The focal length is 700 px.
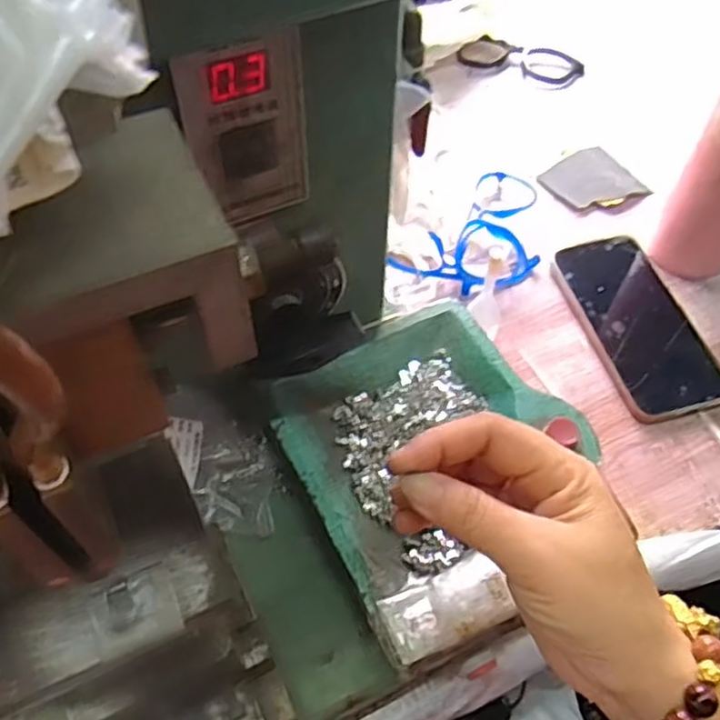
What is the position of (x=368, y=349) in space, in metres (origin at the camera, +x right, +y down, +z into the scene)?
(0.005, -0.007, 0.443)

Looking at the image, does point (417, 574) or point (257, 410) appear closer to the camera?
point (417, 574)

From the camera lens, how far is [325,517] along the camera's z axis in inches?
14.81

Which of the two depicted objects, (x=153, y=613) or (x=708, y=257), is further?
(x=708, y=257)

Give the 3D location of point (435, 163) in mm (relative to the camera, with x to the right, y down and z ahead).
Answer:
(68, -177, 630)

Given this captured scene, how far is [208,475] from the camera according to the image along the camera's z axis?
41.3 centimetres

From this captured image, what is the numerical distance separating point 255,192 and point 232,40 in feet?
0.239

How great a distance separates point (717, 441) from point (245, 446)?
323 mm

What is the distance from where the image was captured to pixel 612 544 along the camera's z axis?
0.270 metres

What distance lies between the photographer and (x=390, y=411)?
0.425m

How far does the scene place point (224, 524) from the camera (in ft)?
1.319

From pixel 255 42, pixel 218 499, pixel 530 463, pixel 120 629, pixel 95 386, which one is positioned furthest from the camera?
pixel 218 499

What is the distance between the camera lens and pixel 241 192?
31.5cm

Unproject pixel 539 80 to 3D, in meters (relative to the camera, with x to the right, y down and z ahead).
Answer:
(0.184, -0.287, 0.719)

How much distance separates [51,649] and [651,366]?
0.430 metres

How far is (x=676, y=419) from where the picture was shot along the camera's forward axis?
496 millimetres

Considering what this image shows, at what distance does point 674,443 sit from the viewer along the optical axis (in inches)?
19.09

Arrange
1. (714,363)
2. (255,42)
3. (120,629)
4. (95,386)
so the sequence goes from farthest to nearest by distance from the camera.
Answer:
(714,363), (255,42), (120,629), (95,386)

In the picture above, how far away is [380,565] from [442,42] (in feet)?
1.816

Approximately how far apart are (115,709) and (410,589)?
148 millimetres

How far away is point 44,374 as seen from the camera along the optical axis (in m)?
0.112

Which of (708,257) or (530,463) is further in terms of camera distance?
(708,257)

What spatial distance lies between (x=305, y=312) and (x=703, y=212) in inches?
12.73
